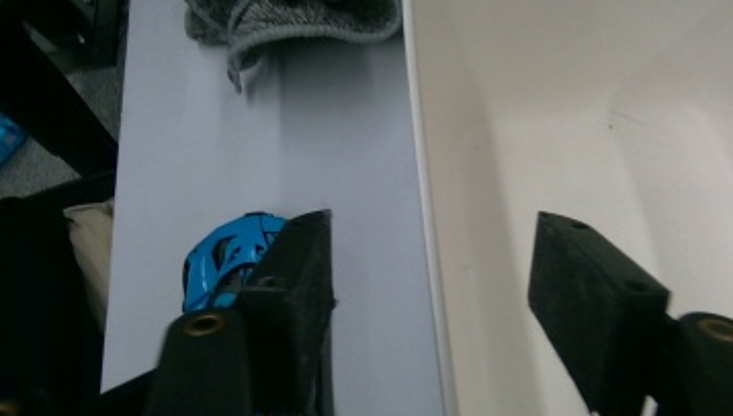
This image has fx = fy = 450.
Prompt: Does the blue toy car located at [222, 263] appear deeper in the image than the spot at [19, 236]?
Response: no

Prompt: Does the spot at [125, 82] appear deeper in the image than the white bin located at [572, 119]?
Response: yes

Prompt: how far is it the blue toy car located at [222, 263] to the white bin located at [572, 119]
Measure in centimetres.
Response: It comes to 21.3 centimetres.

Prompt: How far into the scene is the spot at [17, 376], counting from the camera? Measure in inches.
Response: Estimated at 11.5 inches.

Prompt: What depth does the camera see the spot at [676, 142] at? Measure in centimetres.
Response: About 24.2 centimetres from the camera.

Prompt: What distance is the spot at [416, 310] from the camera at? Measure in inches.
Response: Somewhere near 9.2 inches.

